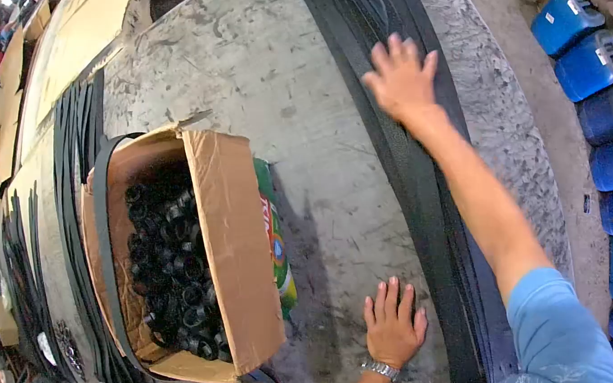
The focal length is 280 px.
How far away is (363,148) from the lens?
0.472 m

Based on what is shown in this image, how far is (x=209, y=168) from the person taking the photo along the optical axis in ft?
0.929

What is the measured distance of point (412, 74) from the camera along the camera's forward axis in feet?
1.328

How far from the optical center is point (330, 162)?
0.485m

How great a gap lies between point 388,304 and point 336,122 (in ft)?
1.103

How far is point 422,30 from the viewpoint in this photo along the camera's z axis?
17.14 inches

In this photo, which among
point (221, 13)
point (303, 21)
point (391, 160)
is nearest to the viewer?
point (391, 160)

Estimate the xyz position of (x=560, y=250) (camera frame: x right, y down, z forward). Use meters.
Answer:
(0.491, 0.127, 0.362)

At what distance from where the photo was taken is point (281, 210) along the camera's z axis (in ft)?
1.674

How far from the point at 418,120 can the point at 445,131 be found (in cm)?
4.4

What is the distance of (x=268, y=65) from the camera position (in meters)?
0.533

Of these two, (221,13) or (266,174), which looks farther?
(221,13)

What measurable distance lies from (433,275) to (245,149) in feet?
1.201

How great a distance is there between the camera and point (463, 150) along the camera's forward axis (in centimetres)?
34.2

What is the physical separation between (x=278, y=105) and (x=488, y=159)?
413mm

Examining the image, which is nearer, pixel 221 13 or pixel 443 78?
pixel 443 78

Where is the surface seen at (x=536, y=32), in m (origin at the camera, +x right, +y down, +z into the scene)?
(1.173, -0.835, 0.875)

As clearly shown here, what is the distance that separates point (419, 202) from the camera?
0.434m

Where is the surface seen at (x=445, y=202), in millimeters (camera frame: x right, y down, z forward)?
(226, 19, 411)

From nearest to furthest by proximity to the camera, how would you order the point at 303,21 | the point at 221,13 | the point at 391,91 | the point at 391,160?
the point at 391,91, the point at 391,160, the point at 303,21, the point at 221,13

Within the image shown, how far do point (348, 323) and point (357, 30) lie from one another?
1.846 ft

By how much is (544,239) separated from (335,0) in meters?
0.656
